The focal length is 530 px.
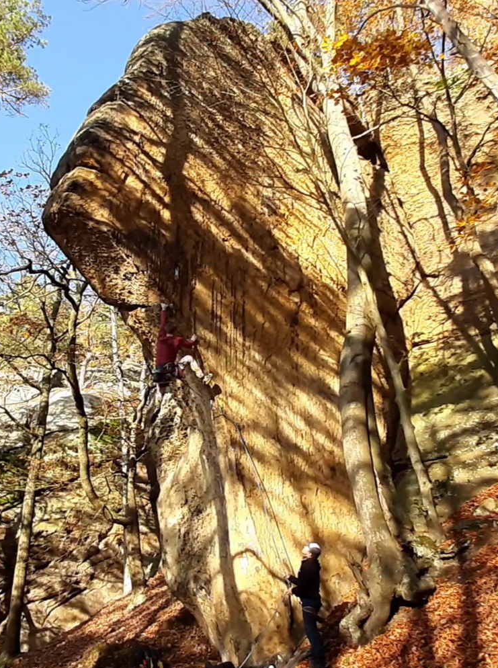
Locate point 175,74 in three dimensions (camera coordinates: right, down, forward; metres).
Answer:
(-1.45, -5.13, 10.30)

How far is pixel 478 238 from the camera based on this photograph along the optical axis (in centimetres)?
932

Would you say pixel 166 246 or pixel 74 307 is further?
pixel 74 307

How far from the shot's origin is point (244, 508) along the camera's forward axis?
23.1 feet

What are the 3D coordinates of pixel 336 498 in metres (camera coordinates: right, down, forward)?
(1.18, 2.23, 7.14)

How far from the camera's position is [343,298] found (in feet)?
27.9

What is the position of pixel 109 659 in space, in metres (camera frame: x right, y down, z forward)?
(-2.23, 5.21, 8.41)

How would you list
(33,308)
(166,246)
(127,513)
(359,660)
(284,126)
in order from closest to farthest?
(359,660)
(166,246)
(284,126)
(127,513)
(33,308)

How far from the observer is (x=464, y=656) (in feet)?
14.2

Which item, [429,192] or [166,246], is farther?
[429,192]

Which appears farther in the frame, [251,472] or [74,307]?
[74,307]

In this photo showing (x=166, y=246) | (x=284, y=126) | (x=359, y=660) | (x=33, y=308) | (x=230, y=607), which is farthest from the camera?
(x=33, y=308)

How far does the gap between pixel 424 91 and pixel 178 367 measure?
367 inches

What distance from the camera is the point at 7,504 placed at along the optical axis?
48.7 ft

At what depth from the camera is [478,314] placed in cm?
866

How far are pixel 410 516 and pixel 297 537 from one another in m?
1.50

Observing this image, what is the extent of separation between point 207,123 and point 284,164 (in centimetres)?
165

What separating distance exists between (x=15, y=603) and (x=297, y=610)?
825 centimetres

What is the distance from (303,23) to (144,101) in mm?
3348

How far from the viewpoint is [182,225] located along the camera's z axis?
336 inches

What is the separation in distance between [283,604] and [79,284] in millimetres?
9113

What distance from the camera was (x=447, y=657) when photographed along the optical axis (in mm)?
4420

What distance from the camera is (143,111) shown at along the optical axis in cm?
930
